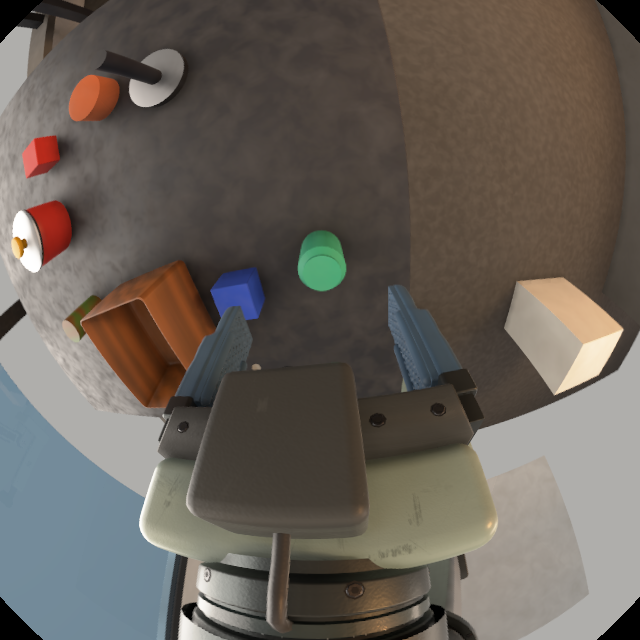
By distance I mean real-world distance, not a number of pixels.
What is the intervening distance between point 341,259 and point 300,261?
5.0 centimetres

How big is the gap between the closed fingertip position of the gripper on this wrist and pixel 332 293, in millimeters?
265

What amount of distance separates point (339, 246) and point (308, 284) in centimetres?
7.3

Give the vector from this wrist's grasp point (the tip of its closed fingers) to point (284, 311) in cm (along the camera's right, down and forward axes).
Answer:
(-5.9, -1.1, 28.0)

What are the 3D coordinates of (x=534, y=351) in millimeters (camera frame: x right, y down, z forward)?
(1247, 183, 1107)

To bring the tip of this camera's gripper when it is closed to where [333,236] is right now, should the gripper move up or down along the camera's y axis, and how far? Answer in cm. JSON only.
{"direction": "up", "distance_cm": 11.5}

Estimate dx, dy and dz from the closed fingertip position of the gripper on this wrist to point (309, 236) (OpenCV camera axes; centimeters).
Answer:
(-1.2, -11.5, 19.1)

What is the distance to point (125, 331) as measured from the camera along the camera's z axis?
399 mm

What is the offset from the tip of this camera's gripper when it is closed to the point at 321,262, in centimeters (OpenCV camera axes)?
(0.4, -6.3, 13.3)

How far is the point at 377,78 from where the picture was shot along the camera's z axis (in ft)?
0.74

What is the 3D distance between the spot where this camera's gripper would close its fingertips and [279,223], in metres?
0.24

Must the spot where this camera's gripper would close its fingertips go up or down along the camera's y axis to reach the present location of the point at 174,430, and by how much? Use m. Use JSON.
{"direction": "down", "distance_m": 0.040}

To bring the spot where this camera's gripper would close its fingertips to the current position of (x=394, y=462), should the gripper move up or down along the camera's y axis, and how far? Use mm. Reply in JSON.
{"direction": "down", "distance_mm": 38}

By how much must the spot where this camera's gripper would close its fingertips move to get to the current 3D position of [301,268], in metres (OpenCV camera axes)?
(-0.020, -0.059, 0.146)

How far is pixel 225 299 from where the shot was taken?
0.35 metres

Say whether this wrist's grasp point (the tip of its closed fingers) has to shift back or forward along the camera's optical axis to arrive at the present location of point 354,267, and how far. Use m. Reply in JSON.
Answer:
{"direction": "forward", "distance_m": 0.234}

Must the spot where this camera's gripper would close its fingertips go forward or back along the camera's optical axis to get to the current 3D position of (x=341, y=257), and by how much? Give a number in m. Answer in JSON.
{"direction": "forward", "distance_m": 0.143}

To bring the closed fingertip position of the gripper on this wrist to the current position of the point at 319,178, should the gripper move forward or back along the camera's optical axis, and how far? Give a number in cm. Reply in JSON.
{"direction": "forward", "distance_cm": 15.7}

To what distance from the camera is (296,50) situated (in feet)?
0.66

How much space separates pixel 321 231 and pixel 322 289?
0.325 feet
